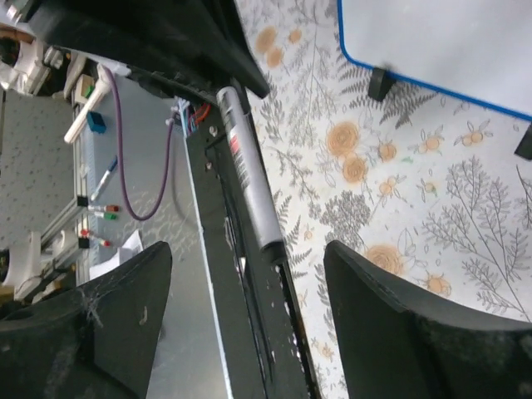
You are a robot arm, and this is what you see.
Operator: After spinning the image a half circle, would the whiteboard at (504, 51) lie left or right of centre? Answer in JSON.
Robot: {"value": "left"}
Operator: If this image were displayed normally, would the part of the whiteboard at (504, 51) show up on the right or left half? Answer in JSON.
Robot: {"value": "right"}
